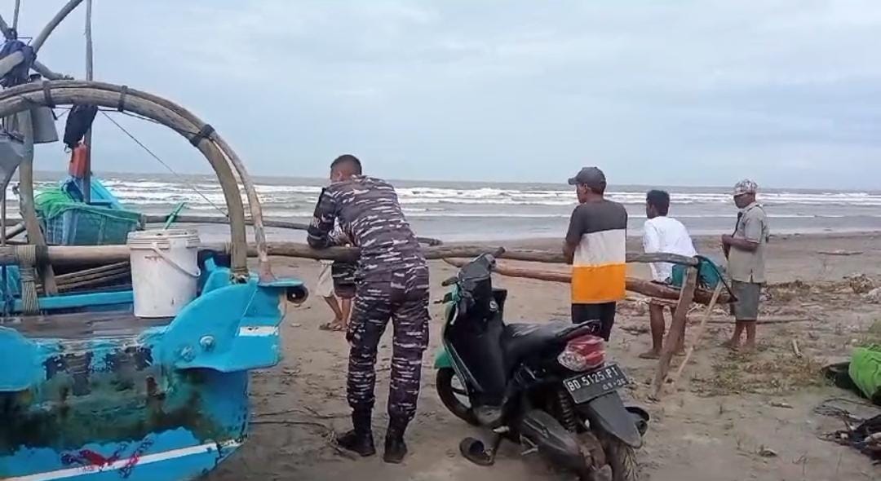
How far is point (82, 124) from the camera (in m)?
5.29
